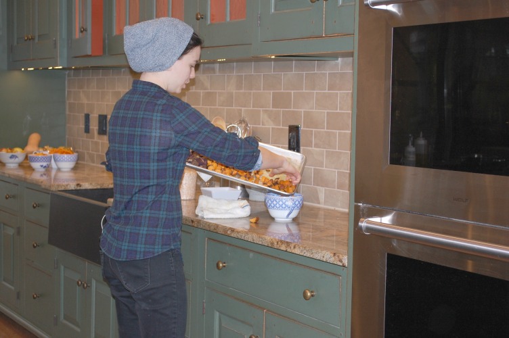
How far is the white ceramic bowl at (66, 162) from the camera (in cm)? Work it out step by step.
Endpoints: (52, 157), (78, 157)
Actual span ≈ 15.7 cm
Span in pixels = 78 − 52 = 26 px
Focal length ≈ 650 px
Depth = focal length × actual span ÷ span in pixels = 650 × 15.7 ÷ 26 = 392.5 cm
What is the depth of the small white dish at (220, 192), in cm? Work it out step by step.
Endpoints: (201, 192), (241, 192)
Actual span ≈ 16.2 cm
Span in pixels = 241 − 201 = 40 px
Depth = focal length × actual span ÷ span in pixels = 650 × 16.2 ÷ 40 = 263.2 cm
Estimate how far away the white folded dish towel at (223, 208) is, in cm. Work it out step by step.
Endpoints: (196, 206), (250, 212)
Actual span ≈ 20.4 cm
Span in pixels = √((250 − 196)² + (212 − 206)²) = 54 px
Depth = focal length × actual span ÷ span in pixels = 650 × 20.4 ÷ 54 = 245.6 cm
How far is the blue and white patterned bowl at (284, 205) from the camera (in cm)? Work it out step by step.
Endpoints: (264, 202), (303, 202)
Actual span ≈ 14.2 cm
Span in pixels = 303 − 264 = 39 px
Depth = focal length × actual span ÷ span in pixels = 650 × 14.2 ÷ 39 = 236.7 cm
